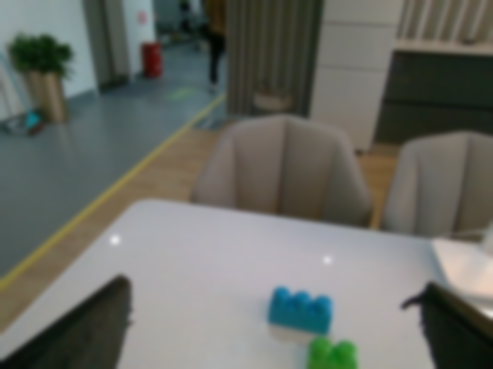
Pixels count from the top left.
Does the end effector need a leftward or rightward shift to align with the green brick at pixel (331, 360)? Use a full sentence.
To line up with the green brick at pixel (331, 360), the gripper must shift right.
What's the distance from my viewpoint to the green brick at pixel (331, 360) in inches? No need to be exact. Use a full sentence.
The camera sees the green brick at pixel (331, 360) at a depth of 18 inches.
